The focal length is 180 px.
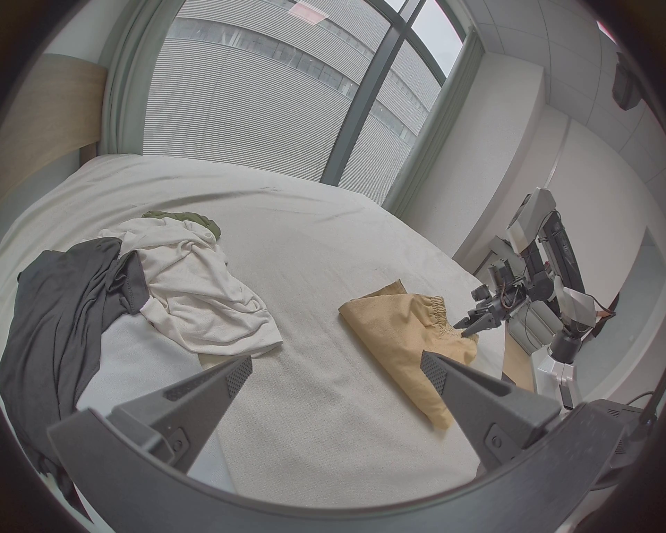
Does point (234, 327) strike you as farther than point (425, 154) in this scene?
No

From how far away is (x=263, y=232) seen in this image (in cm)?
40.7

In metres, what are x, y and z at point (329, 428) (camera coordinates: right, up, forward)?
(-0.003, -0.176, 0.154)

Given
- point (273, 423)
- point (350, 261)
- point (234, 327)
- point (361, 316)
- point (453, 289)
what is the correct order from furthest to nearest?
1. point (453, 289)
2. point (350, 261)
3. point (361, 316)
4. point (234, 327)
5. point (273, 423)

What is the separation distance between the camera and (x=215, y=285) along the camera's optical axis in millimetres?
202

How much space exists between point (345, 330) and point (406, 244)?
653 mm

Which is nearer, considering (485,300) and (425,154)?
(485,300)

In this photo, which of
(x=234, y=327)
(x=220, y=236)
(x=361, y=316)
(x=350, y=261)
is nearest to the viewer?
(x=234, y=327)

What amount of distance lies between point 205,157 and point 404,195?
1.822 metres

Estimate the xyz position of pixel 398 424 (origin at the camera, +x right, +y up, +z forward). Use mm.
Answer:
(86, -204, 176)

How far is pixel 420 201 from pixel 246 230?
2033mm

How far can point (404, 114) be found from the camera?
4.109ft

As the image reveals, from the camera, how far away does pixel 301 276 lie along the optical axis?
34.4 cm

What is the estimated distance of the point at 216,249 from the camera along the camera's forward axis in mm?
282

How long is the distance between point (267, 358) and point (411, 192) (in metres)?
2.084

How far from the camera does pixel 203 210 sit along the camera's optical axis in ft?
1.224

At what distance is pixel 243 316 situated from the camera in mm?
209

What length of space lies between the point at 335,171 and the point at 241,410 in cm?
152.3

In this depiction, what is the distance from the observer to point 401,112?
1.233 metres

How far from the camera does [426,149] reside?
1498 millimetres

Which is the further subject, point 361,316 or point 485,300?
point 485,300

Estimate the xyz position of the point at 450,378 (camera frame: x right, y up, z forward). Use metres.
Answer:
(0.051, -0.048, 0.061)

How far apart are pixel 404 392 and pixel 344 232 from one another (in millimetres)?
496
